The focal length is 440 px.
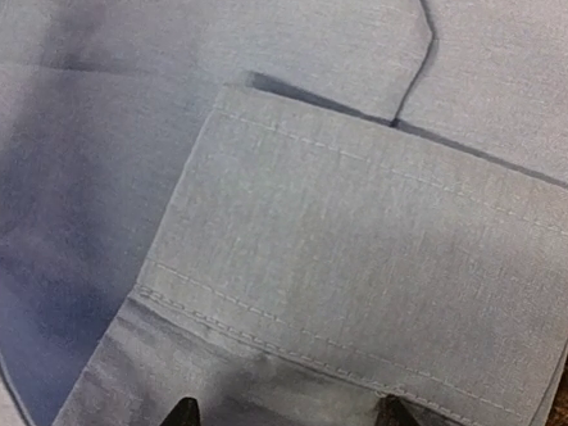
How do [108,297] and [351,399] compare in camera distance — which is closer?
[351,399]

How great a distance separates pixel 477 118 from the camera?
9.3 centimetres

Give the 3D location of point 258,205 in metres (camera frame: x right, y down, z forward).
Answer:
(-0.006, -0.002, 0.102)

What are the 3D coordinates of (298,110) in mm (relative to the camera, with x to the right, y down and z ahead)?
(3, -24, 104)

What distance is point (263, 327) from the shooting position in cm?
9.9

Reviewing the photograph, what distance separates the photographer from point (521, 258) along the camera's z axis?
0.09m

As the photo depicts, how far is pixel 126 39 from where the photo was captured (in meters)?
0.13

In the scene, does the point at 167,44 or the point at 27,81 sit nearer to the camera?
the point at 167,44

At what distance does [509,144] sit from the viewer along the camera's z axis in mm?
90

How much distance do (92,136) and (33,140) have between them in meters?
0.03

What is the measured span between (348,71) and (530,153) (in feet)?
0.16

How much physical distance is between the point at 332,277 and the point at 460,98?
0.05 m

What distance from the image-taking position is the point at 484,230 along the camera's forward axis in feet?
0.29

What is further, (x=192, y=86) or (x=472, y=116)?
(x=192, y=86)

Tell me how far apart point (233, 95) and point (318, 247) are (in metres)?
0.04

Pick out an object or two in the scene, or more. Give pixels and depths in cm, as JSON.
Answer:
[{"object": "stitched cuff", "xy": [389, 258], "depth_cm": 9.4}]

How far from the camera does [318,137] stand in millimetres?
101

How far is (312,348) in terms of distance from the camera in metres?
0.10
